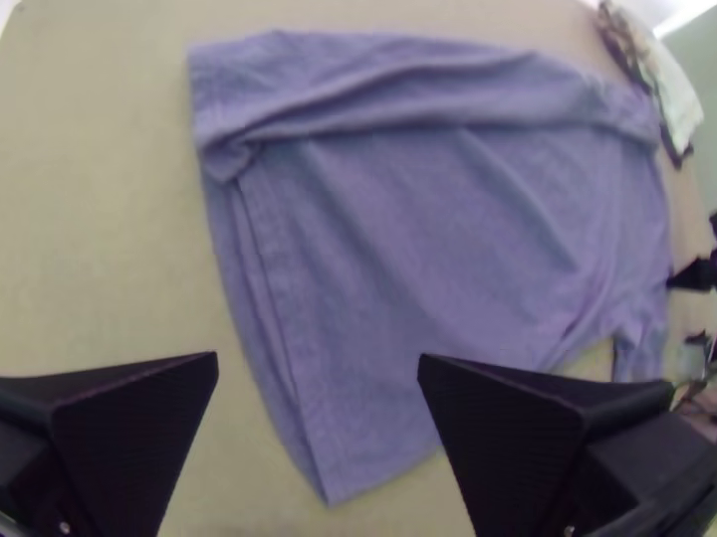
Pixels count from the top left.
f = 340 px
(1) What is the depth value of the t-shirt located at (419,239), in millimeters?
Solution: 246 millimeters.
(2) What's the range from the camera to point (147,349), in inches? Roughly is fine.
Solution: 8 inches.
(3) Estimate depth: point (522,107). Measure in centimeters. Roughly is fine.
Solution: 28 centimeters.
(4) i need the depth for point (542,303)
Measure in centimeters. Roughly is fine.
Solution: 27 centimeters.
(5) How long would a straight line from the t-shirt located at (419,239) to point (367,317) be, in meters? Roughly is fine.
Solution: 0.07 meters.
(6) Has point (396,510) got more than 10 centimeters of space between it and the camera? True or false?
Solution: True.
